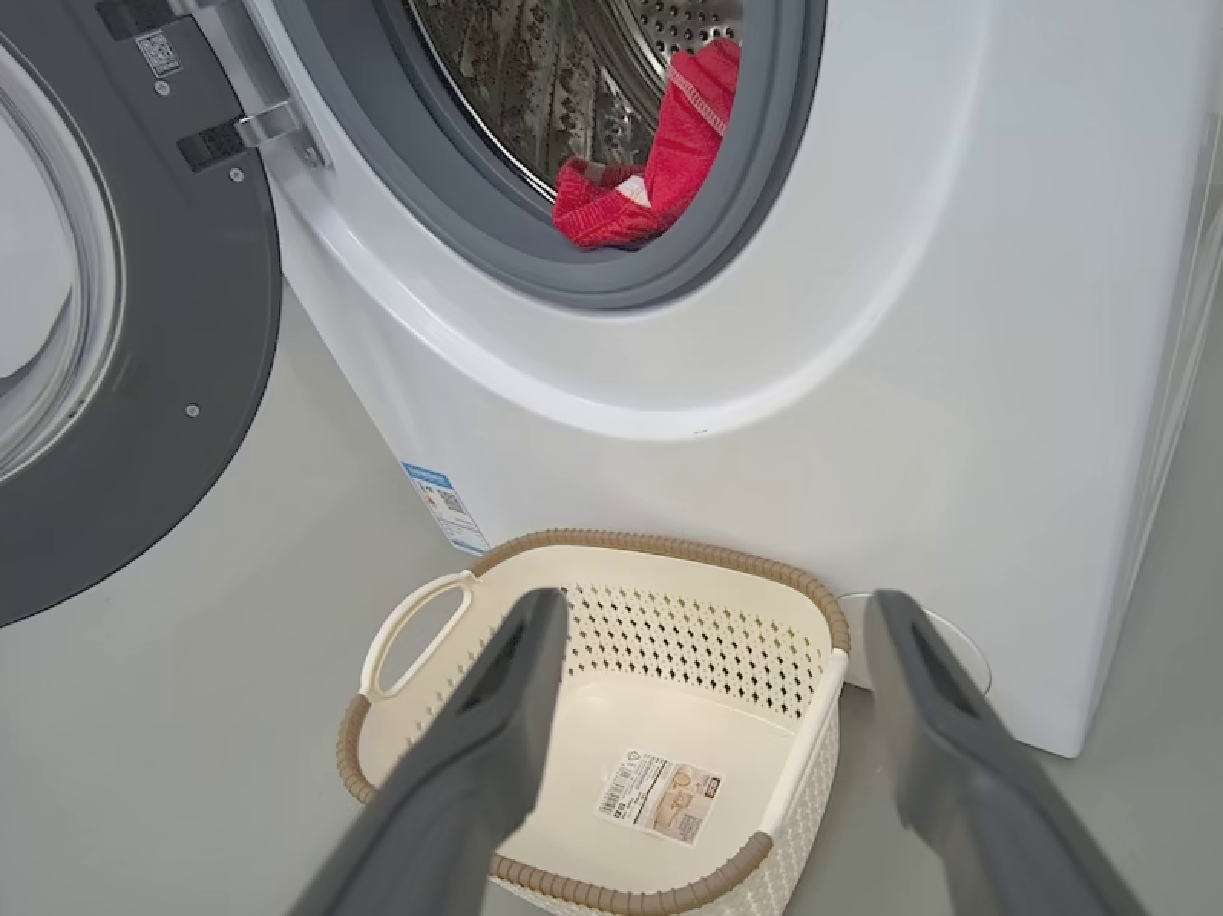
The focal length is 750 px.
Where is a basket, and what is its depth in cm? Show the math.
Location: (661, 844)
Endpoints: (535, 904), (662, 538)
Span in the image = √((662 − 535)² + (904 − 538)²) = 387 px
True span ≈ 23.2 cm
Distance = focal length × true span ÷ span in the image = 750 × 23.2 ÷ 387 = 45.0 cm
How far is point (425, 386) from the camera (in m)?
0.567
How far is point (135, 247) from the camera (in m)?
0.422
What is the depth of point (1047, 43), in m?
0.222
